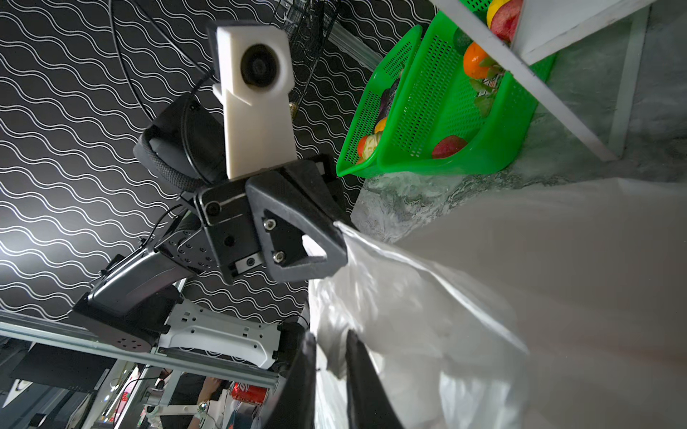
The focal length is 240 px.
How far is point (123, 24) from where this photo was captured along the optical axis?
23.45 inches

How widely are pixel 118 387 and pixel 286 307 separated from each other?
55.2 centimetres

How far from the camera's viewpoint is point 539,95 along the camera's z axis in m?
0.201

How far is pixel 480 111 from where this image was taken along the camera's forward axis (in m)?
0.411

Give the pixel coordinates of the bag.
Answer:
[428,297]

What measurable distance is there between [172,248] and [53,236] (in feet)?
2.009

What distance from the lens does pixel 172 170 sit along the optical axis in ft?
0.663

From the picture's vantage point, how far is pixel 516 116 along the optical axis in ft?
0.999

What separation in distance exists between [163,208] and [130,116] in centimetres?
23.2

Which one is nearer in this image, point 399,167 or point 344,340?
point 344,340

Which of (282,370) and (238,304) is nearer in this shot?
(282,370)

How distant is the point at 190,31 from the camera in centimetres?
64.3

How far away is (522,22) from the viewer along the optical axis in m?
0.195

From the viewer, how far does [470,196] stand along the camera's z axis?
37.7cm

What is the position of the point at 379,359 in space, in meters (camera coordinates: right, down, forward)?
(0.017, 0.050, 0.085)

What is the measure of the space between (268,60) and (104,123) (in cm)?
71.3

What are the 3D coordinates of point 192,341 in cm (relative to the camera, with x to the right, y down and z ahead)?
(-23.3, 21.1, 40.5)
